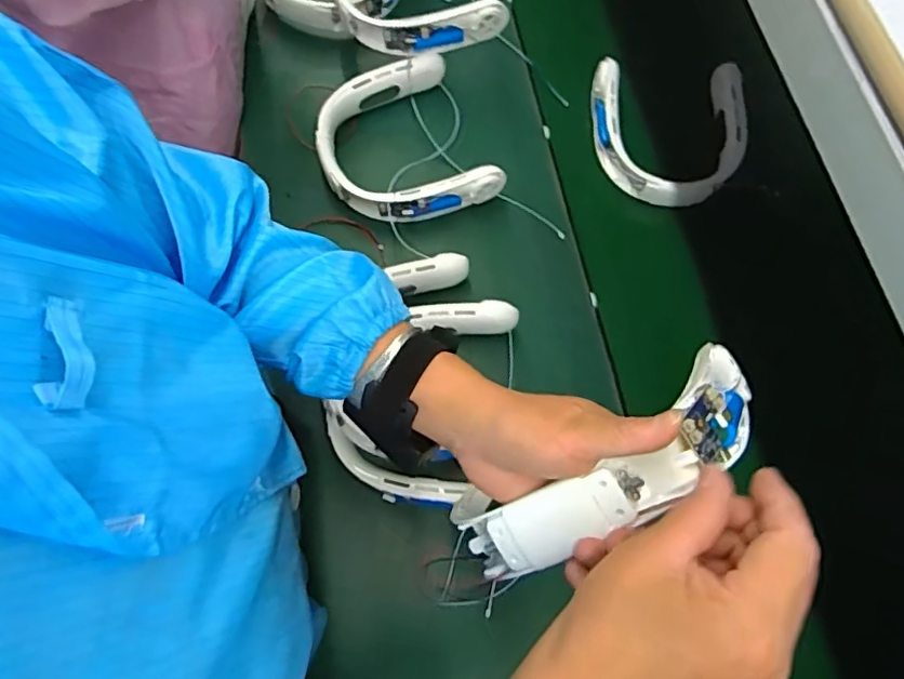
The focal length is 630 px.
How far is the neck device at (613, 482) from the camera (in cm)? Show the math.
Opposite edges: (484, 578), (747, 384)
Actual span ≈ 19.3 cm
Apparent span = √((747 - 484)² + (578 - 384)²) = 327 px
Distance = focal length × actual span / apparent span = 630 × 19.3 / 327 = 37.2 cm
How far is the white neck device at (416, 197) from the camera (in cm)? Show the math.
Opposite edges: (365, 71), (443, 215)
Actual span ≈ 21.7 cm
Apparent span = √((443 - 365)² + (215 - 71)²) = 164 px
Distance = focal length × actual span / apparent span = 630 × 21.7 / 164 = 83.4 cm
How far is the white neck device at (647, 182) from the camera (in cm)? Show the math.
Opposite edges: (592, 132), (748, 132)
Actual span ≈ 21.6 cm
Apparent span = 748 - 592 = 156 px
Distance = focal length × actual span / apparent span = 630 × 21.6 / 156 = 87.2 cm
